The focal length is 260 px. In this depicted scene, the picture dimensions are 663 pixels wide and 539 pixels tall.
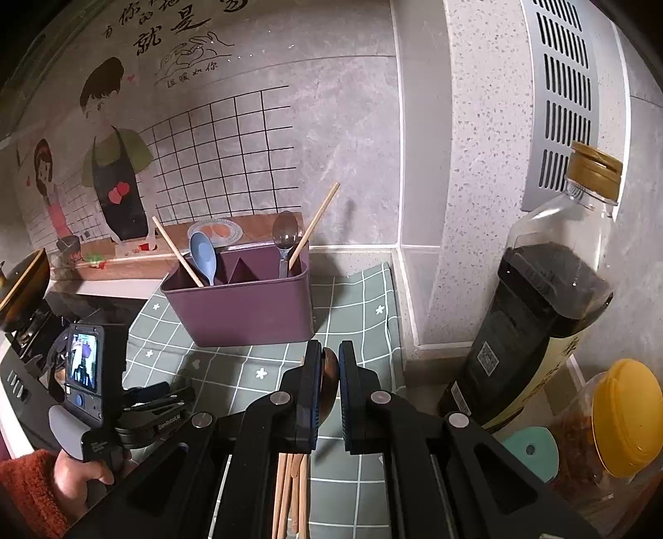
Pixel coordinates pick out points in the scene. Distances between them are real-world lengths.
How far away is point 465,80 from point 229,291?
28.0 cm

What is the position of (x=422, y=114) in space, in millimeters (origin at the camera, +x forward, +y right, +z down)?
(183, 82, -150)

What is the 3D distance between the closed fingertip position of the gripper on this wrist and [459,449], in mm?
86

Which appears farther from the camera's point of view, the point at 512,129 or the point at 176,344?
the point at 176,344

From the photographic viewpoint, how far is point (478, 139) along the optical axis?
0.119 metres

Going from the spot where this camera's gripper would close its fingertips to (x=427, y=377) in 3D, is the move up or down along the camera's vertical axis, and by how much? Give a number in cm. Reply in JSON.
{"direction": "down", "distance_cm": 6.7}

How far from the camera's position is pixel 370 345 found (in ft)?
0.977

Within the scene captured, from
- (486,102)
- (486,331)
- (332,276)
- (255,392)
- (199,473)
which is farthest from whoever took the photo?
(332,276)

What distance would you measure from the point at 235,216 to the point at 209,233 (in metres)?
0.067

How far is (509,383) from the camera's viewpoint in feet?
0.406

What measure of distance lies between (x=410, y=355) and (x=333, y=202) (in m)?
0.235

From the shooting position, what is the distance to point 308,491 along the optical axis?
174 millimetres

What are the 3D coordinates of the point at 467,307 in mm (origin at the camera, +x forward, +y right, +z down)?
(202, 120, 24)

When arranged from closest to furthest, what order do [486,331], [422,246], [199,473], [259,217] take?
[199,473] < [486,331] < [422,246] < [259,217]

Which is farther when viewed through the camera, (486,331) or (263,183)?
(263,183)

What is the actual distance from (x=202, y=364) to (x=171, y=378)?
0.052 m

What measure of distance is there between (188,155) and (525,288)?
1.436ft

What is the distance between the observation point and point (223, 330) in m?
0.299

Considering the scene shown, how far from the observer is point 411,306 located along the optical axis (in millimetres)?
285

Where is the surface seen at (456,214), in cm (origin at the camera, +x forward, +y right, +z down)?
(15.3, 8.4, -4.4)

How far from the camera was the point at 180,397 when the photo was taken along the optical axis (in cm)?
22.9

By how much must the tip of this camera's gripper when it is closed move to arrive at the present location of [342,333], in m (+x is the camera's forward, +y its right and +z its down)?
(0.198, 0.013, 0.032)

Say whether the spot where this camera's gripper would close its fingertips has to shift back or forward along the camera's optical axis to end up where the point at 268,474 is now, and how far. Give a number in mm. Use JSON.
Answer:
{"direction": "back", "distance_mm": 83}

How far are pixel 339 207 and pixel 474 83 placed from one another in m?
0.275

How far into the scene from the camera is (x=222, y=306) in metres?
0.274

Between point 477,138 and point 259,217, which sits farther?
point 259,217

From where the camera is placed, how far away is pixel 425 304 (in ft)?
0.736
